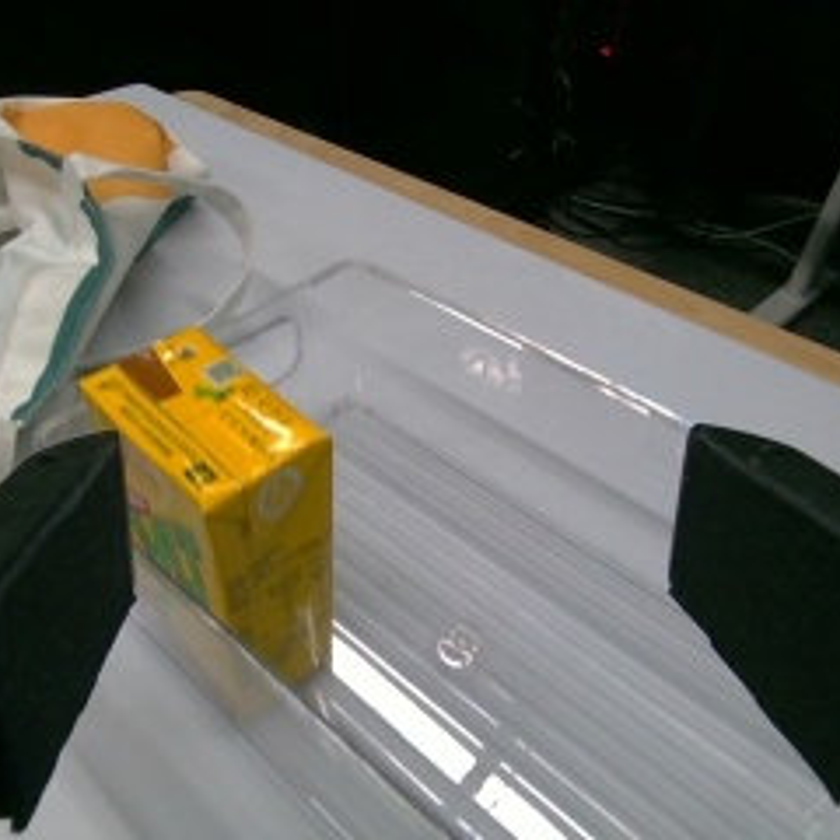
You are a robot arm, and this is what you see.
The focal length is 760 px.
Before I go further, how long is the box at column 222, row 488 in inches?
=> approx. 3.7in
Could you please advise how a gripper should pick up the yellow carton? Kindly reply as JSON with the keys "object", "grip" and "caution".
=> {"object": "yellow carton", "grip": "Close the jaws gently on two opposite upright sides and lift straight up.", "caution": "Avoid squeezing hard, as the carton could be crushed or leak if it is full."}
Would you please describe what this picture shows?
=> A yellow carton stands in a clear plastic container on a white tabletop between two dark gripper fingers, with a whitish bag with teal edging and something orange behind it.
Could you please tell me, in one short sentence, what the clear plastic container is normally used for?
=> It is normally used for holding and organising items.
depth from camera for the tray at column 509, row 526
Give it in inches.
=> approx. 12.7in
